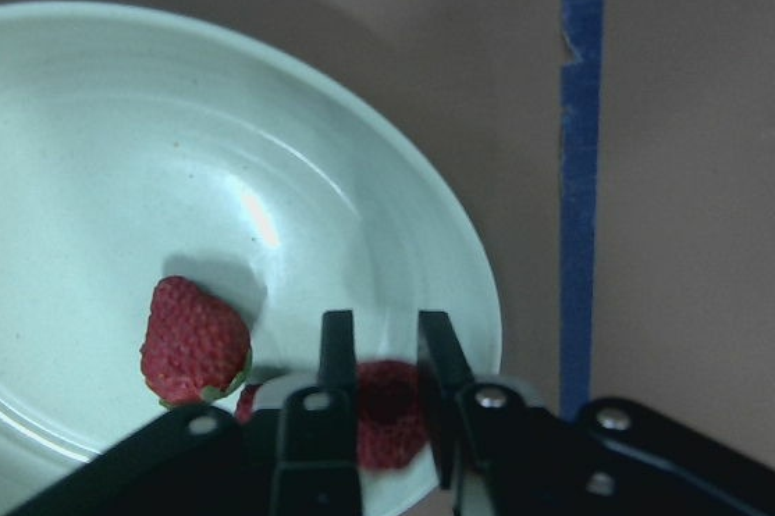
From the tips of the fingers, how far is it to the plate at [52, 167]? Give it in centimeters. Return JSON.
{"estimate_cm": 10.2}
